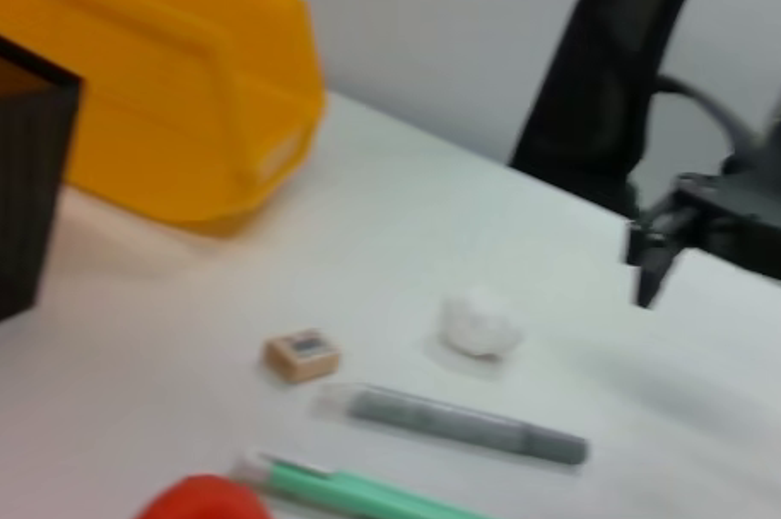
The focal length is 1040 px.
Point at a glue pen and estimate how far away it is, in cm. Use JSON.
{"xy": [460, 424], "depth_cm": 46.8}
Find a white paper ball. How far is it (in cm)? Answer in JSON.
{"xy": [477, 320], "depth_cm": 53.8}
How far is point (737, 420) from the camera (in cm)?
59.0
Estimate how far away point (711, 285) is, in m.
0.774
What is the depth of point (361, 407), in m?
0.460
